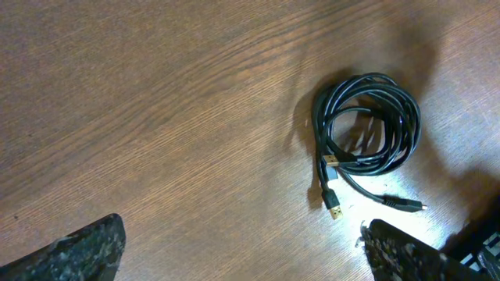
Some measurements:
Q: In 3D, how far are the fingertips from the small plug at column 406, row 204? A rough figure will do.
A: 28 centimetres
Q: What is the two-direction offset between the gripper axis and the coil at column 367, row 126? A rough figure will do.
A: right: 14 centimetres, then down: 5 centimetres
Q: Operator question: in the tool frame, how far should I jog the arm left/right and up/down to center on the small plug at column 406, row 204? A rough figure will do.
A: right: 19 centimetres, then down: 13 centimetres
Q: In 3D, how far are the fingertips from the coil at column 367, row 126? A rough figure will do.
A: 26 centimetres
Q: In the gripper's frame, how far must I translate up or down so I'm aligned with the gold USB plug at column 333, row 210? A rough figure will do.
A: down: 12 centimetres
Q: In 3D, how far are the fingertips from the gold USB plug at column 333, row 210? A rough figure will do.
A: 21 centimetres
